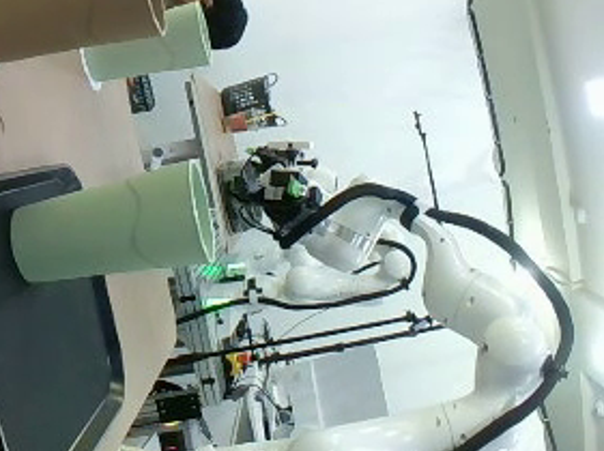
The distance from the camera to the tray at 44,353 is 0.63 m.
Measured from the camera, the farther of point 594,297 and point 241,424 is point 594,297.
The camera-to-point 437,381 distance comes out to 3.84 m.
